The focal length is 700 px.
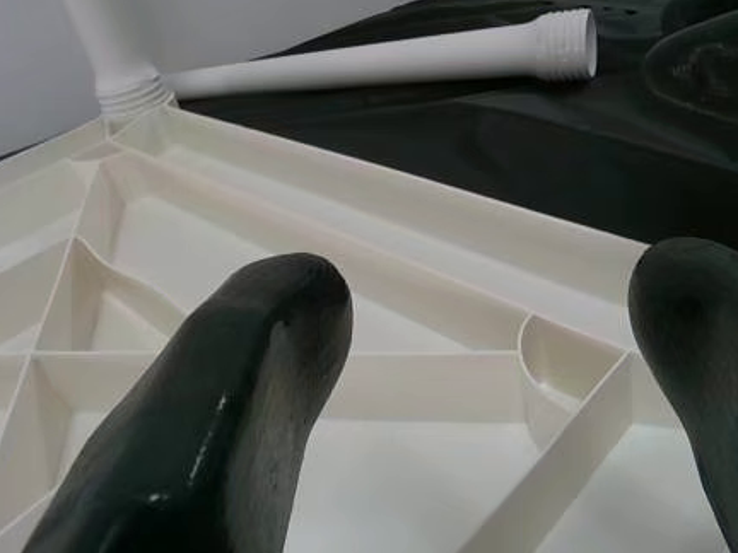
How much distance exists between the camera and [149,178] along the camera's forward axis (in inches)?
17.04

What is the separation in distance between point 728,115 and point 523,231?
0.122m

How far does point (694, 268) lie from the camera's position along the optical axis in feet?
0.276

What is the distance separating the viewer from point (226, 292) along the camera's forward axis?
0.273 ft

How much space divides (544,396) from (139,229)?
282mm

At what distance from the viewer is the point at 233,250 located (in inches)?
14.28

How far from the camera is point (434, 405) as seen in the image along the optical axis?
0.753ft

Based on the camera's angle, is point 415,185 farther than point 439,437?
Yes

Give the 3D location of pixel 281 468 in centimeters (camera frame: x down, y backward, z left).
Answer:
(2.1, -7.8, 0.9)

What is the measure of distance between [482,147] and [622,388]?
0.228 m

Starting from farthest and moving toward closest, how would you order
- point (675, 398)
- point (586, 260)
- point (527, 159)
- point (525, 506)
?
point (527, 159)
point (586, 260)
point (525, 506)
point (675, 398)

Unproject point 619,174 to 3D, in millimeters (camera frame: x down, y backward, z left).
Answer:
(-51, -336, -126)

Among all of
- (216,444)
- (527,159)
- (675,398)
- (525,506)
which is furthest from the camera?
(527,159)

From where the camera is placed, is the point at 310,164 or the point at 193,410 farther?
the point at 310,164

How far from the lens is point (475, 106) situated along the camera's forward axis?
0.448 m

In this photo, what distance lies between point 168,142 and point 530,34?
0.263 meters

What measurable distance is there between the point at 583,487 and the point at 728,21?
126 mm

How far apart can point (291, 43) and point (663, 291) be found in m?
0.649

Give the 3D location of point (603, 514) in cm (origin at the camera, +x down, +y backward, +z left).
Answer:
(6.2, -18.1, -6.2)

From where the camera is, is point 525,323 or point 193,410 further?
point 525,323

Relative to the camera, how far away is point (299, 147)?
0.382m

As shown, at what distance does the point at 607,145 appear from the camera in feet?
1.193

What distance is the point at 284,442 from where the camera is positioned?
79 mm
